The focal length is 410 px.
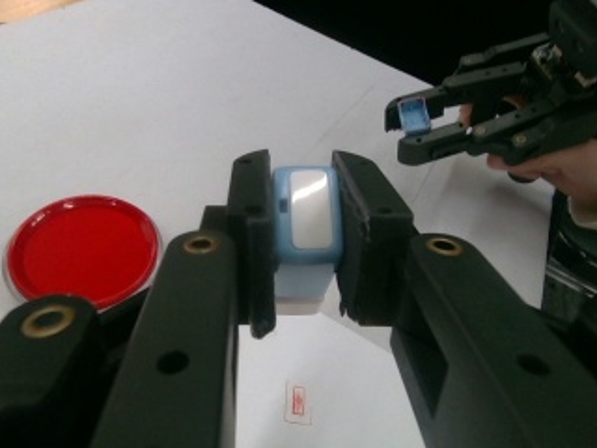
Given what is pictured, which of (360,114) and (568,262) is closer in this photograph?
(360,114)

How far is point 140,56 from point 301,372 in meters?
0.312

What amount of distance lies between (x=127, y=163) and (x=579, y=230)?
823mm

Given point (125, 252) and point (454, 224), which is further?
point (454, 224)

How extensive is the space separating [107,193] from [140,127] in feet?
0.236

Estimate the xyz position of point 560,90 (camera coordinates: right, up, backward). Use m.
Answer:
(0.153, 0.078, -0.246)

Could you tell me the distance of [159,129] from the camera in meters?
0.306

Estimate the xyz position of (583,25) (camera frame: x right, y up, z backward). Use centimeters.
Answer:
(15.0, 10.5, -22.3)

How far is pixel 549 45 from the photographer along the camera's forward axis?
0.263 meters

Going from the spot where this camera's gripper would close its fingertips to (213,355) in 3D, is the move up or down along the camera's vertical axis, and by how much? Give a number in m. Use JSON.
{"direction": "down", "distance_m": 0.020}

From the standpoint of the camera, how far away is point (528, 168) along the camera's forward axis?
276 mm

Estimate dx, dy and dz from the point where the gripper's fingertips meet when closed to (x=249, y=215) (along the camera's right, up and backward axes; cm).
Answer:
(-0.7, -0.3, 3.1)

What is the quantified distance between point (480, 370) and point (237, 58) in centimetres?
40.9

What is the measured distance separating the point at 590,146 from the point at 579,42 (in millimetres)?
70

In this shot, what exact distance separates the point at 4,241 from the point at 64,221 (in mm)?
35

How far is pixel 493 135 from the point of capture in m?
0.249

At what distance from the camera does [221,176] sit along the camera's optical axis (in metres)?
0.291

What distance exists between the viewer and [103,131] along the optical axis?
28.9 centimetres

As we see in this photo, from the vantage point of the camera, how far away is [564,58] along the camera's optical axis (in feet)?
0.829

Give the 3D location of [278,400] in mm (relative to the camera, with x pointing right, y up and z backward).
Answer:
(-10, -88, -201)

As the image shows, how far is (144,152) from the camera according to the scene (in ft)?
0.939

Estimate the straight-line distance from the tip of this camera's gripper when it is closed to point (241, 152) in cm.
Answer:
21.7

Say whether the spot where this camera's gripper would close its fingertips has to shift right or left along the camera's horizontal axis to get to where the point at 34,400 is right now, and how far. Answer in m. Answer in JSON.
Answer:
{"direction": "left", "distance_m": 0.025}

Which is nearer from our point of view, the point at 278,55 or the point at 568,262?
the point at 278,55

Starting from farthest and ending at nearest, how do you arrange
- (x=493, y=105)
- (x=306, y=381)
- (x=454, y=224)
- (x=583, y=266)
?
(x=583, y=266) → (x=454, y=224) → (x=493, y=105) → (x=306, y=381)

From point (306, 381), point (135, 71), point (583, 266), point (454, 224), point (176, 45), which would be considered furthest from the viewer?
point (583, 266)

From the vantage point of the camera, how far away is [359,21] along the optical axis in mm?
656
